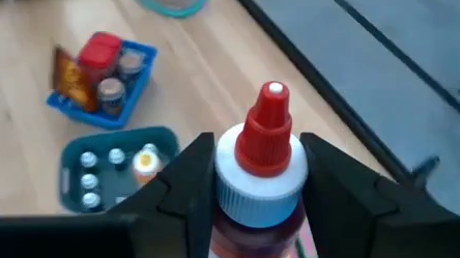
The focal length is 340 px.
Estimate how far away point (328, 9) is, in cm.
213.7
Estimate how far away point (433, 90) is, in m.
1.839
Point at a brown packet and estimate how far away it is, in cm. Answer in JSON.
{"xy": [72, 82], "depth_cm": 47.3}
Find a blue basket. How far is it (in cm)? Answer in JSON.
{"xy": [58, 102], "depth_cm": 49.3}
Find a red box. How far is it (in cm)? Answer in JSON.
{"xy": [99, 53], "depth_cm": 50.5}
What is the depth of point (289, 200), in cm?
9.0
